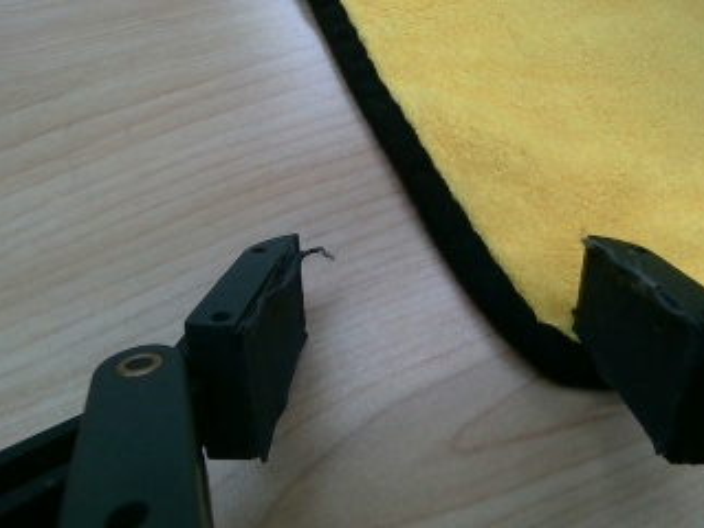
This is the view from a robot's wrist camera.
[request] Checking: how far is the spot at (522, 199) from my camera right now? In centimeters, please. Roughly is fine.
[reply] I'd say 12 cm.
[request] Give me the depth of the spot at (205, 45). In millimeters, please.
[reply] Its depth is about 157 mm.
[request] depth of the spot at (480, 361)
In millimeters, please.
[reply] Its depth is about 104 mm.
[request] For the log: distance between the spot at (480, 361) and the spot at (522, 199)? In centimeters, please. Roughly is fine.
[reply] Roughly 5 cm in a straight line.
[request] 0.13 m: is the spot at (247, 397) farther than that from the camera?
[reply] No.
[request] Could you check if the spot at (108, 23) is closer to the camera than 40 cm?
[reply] Yes.
